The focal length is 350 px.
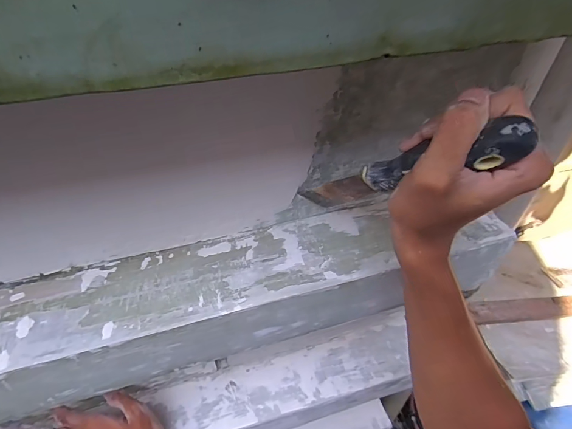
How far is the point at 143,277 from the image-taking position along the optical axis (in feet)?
1.03

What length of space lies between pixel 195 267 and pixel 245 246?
53 millimetres

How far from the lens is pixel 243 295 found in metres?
0.30

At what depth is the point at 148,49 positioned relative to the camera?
131 millimetres

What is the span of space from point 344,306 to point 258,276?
9.5cm

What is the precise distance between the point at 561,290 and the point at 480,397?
0.92m

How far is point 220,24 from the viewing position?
0.13 m

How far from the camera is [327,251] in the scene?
343 millimetres

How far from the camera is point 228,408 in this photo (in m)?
0.50

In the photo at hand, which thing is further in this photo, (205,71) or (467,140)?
(467,140)

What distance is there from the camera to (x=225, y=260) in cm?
33.1

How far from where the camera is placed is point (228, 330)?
30.6 centimetres

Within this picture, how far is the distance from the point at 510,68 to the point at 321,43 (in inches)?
10.38

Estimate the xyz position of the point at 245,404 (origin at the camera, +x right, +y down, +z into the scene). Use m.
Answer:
(-0.059, 0.272, 0.500)

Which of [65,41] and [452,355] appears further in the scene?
[452,355]

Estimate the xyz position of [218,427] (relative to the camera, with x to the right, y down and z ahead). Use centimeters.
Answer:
(-9.4, 29.4, 47.9)

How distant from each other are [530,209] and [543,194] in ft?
0.22

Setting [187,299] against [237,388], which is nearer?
[187,299]

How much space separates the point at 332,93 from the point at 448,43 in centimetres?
12.4

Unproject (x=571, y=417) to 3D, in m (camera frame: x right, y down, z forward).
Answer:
(0.705, 0.503, 0.907)

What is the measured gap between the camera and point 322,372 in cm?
53.9

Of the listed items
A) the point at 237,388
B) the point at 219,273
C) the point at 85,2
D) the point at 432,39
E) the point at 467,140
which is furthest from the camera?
the point at 237,388

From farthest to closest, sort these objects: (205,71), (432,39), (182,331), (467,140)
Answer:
(182,331) → (467,140) → (432,39) → (205,71)
